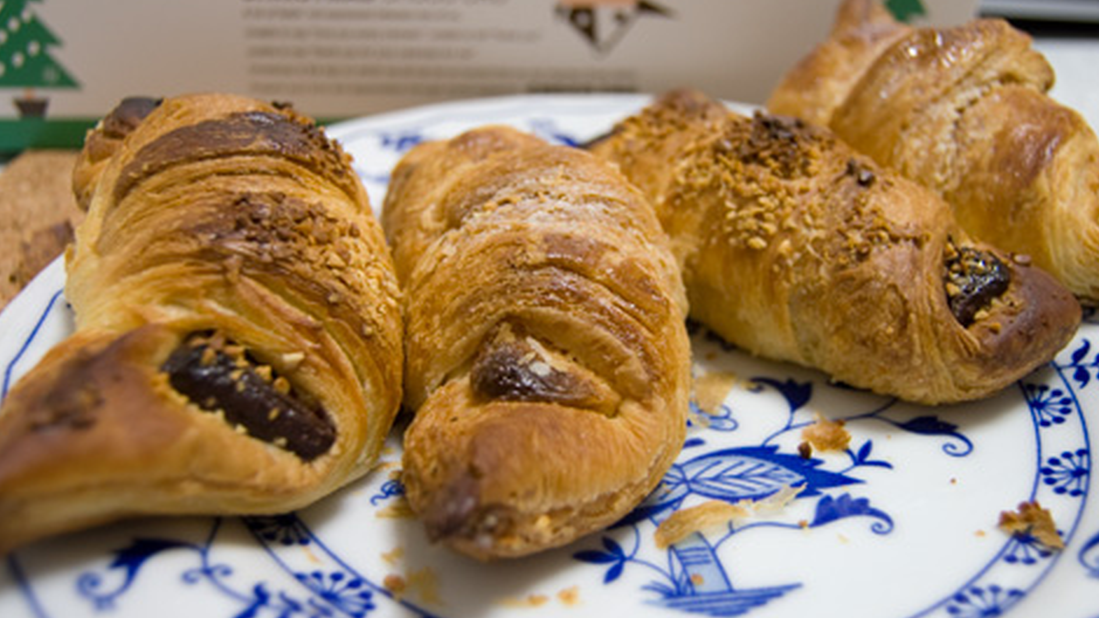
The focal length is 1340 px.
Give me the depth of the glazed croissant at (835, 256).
28.6 cm
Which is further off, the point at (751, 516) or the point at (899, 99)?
The point at (899, 99)
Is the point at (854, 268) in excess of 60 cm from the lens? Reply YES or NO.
NO
